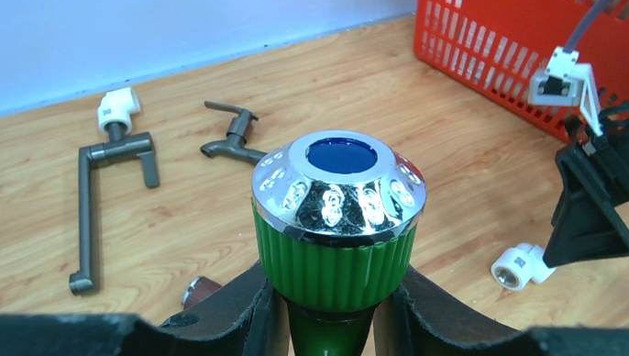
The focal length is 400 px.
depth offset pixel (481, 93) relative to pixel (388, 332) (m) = 0.500
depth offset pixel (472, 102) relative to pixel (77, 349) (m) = 0.570
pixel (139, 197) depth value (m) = 0.486
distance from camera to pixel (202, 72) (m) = 0.629
